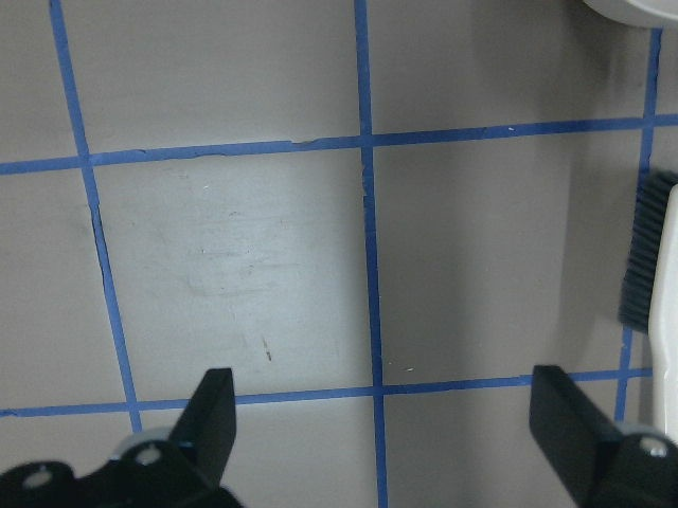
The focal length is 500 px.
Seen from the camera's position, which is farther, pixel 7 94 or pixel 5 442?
pixel 5 442

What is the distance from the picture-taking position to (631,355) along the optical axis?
1.562 feet

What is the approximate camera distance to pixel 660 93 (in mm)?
414

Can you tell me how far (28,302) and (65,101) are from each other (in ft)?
0.609

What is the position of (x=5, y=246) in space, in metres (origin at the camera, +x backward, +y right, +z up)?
(-0.437, -0.303, 0.006)

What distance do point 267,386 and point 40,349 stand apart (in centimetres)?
21.5

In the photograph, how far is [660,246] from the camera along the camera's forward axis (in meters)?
0.411

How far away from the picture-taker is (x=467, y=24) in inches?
15.67

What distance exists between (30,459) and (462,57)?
0.560m

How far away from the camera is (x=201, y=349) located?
0.467 meters

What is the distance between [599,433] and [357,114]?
34.7 cm

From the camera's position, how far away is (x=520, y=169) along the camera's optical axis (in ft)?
1.406

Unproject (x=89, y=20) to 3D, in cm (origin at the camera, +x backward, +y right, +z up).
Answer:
(-39.2, -20.5, 18.5)

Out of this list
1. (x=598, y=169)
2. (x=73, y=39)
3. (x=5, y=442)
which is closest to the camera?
(x=73, y=39)

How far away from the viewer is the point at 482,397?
48.5cm

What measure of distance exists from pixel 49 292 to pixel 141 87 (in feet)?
0.673

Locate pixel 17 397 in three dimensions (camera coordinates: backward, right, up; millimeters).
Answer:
(-476, -319, -140)

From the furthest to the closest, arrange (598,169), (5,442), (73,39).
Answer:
(5,442), (598,169), (73,39)

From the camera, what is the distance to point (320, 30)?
0.397 metres

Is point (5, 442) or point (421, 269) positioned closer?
point (421, 269)

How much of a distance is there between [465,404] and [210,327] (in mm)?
258

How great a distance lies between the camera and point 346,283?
0.452m

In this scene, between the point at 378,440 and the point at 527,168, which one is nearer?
the point at 527,168
